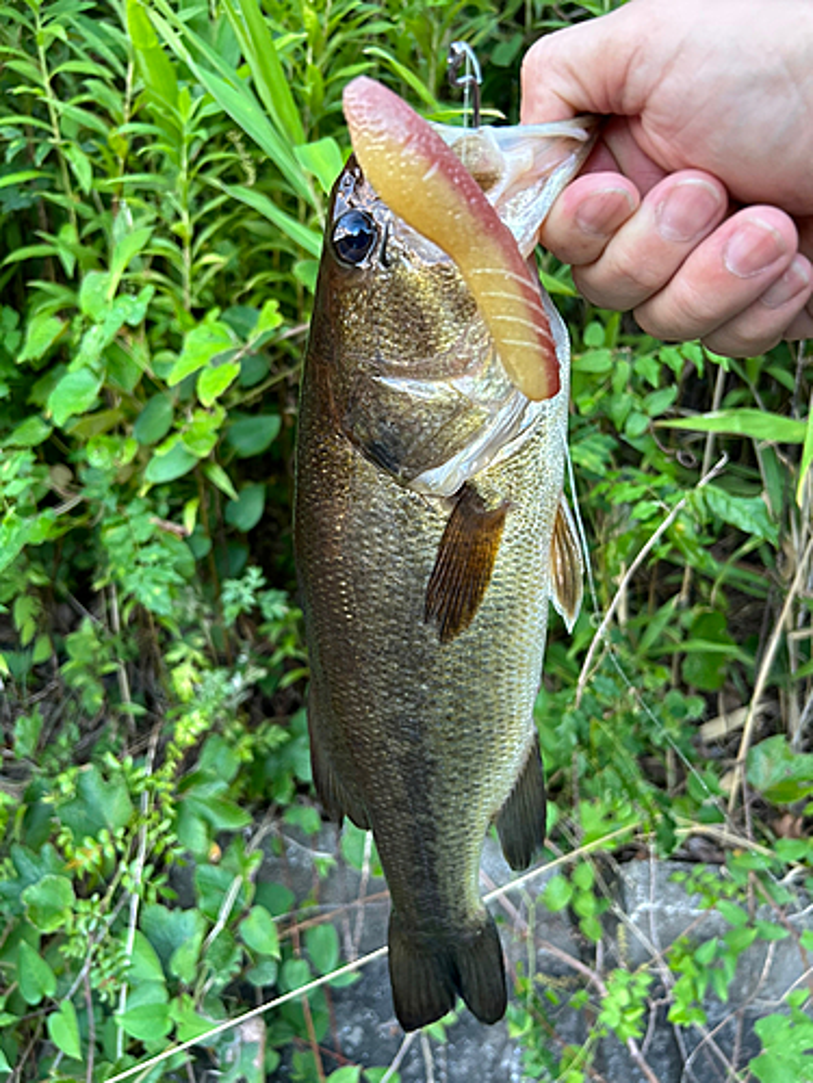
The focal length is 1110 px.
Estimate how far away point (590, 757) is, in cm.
61.9
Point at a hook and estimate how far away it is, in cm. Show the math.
Position in the image: (467, 76)
Edges: (456, 42), (478, 126)
Size in the image = sqrt((478 - 456)^2 + (126 - 42)^2) = 87 px
Real size ≈ 2.7 cm
Depth = focal length * real size / size in the image = 1110 * 2.7 / 87 = 34.4 cm
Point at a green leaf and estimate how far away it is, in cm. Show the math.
Position in the image: (233, 96)
Edges: (155, 1), (313, 204)
Size in the image = sqrt((313 - 155)^2 + (204 - 1)^2) = 257 px
Real size ≈ 10.8 cm
Depth = focal length * real size / size in the image = 1110 * 10.8 / 257 = 46.6 cm
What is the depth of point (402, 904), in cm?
46.3
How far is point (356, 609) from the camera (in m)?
0.409
